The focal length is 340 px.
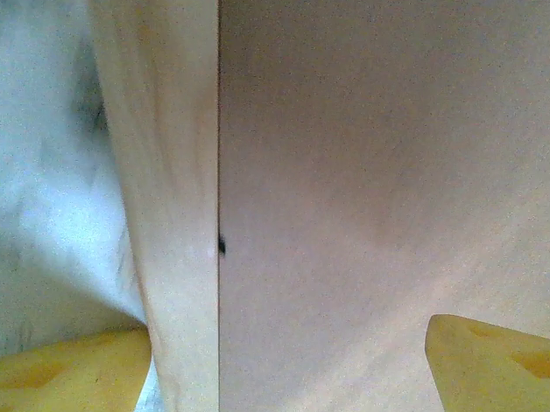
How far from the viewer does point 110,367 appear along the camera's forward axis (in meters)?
0.077

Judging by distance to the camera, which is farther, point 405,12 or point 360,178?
point 360,178

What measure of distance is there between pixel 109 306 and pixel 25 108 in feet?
0.157

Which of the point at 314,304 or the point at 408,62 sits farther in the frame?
the point at 314,304

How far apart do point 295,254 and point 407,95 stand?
0.055 m

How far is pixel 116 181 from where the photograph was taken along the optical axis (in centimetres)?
6.5

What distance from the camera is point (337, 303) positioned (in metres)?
0.125

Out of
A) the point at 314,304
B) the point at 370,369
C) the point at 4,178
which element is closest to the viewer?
the point at 4,178

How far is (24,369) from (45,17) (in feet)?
0.216

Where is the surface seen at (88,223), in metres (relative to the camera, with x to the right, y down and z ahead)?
(-0.037, 0.003, 0.068)

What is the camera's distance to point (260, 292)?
10.5 cm

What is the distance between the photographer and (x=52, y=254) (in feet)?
0.220

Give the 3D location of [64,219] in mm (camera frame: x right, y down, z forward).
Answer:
(-40, 3, 64)

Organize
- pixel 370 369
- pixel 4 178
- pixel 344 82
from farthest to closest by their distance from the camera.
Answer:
pixel 370 369
pixel 344 82
pixel 4 178

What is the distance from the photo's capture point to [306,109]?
80mm

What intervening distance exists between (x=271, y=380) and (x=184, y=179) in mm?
92

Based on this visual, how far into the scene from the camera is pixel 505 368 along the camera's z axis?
0.204 feet

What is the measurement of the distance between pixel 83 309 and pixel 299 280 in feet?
0.202

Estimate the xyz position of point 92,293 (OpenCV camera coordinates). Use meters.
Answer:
(-0.041, 0.020, 0.076)

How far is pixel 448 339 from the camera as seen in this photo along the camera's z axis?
0.266ft

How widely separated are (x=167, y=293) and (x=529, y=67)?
0.415 feet

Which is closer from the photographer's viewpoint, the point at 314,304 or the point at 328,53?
the point at 328,53

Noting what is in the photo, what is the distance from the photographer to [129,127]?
0.200 feet
